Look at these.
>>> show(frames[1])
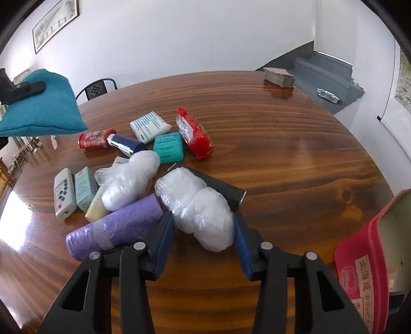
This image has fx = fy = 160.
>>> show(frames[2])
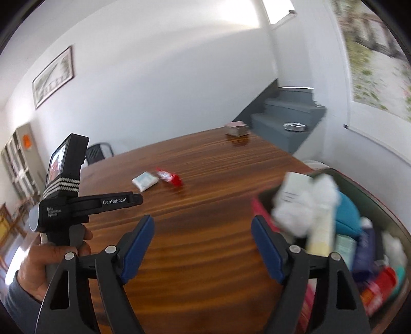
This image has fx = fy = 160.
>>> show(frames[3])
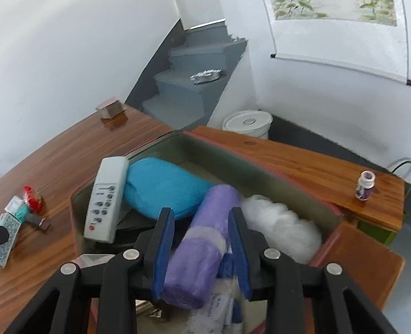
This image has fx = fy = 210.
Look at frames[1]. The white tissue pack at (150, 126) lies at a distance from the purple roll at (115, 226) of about 17.3 centimetres.
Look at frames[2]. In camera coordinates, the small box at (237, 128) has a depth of 61.4 centimetres.
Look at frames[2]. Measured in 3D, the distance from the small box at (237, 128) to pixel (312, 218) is 53.8 centimetres.
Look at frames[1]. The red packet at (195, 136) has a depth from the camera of 18.4 centimetres.
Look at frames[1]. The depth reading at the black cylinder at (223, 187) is 14.3 centimetres.
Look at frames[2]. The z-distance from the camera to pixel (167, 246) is 23.1 centimetres.
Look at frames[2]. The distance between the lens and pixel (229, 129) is 65.9 centimetres.
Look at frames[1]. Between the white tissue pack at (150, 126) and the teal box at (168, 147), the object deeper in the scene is the white tissue pack.
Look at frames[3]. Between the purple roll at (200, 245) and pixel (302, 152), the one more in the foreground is the purple roll at (200, 245).
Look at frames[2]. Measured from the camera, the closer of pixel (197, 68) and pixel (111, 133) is pixel (197, 68).
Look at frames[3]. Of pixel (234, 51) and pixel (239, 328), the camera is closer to pixel (239, 328).
